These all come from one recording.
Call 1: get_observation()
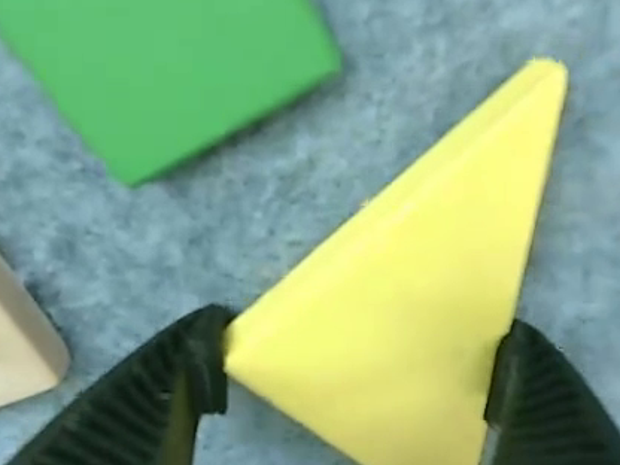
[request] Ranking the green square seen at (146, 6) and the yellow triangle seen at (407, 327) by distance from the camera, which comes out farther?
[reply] The yellow triangle
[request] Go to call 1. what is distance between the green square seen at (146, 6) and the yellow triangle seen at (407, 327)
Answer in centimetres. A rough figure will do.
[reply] About 6 centimeters
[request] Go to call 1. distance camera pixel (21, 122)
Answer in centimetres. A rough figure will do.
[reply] About 10 centimeters
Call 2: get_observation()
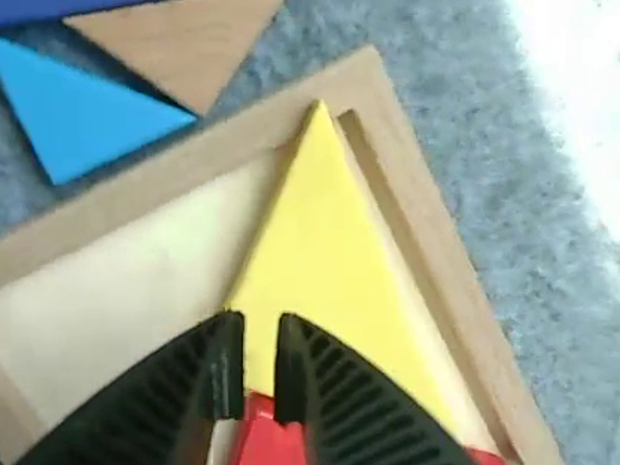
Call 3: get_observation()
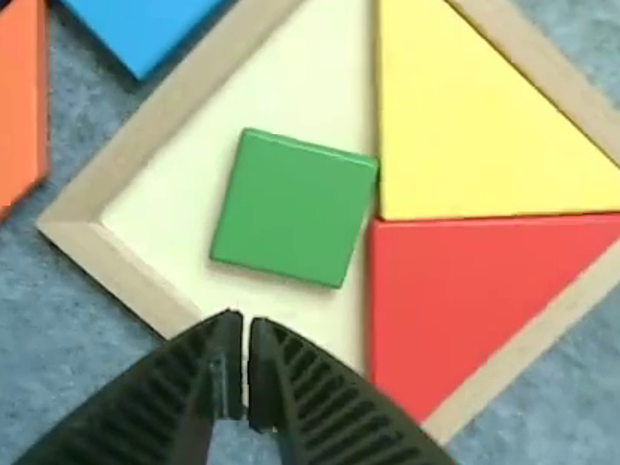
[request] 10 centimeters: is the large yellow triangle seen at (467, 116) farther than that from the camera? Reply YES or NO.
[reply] YES
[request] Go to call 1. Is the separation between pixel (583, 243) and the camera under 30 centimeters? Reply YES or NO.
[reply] YES
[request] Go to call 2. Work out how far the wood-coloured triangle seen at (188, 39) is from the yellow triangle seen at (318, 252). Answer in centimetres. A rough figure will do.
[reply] About 6 centimeters
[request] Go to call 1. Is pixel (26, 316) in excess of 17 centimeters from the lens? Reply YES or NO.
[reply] NO
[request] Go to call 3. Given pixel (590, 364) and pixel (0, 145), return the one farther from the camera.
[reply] Pixel (590, 364)
